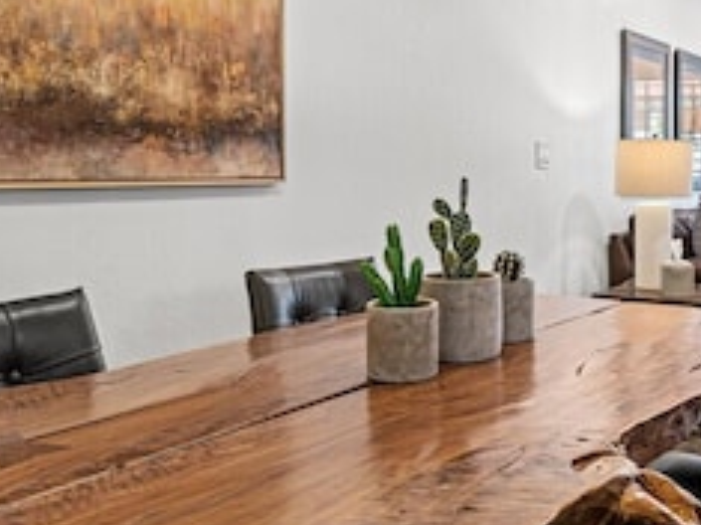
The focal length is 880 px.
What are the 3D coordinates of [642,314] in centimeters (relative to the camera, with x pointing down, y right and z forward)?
(13, 74, 214)

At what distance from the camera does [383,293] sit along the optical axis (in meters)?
1.57

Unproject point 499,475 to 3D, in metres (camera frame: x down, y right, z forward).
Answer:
(0.25, 0.18, 1.06)

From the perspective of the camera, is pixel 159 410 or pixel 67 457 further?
pixel 159 410

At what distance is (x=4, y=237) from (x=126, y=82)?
479mm

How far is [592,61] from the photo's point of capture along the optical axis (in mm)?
4487

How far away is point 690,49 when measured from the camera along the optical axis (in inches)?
225

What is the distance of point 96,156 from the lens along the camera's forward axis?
2.33 meters

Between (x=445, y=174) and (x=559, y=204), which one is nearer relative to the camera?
(x=445, y=174)

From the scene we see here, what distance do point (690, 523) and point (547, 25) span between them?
3464mm

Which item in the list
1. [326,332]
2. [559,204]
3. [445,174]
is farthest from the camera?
[559,204]

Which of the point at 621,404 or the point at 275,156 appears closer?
the point at 621,404

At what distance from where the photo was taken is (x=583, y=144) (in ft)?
14.6

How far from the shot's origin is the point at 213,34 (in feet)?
8.30

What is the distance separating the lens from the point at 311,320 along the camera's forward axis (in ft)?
7.35

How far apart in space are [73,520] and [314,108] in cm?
207

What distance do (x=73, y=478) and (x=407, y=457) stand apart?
382 mm

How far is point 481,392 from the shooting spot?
1454mm

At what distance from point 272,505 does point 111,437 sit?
14.1 inches

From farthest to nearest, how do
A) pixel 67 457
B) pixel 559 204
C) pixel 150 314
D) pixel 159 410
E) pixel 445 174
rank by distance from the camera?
pixel 559 204 → pixel 445 174 → pixel 150 314 → pixel 159 410 → pixel 67 457

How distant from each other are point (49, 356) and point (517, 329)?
2.93ft

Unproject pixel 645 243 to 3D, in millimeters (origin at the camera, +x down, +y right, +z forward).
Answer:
(-91, 1471, 4173)

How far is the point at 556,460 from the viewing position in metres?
1.10
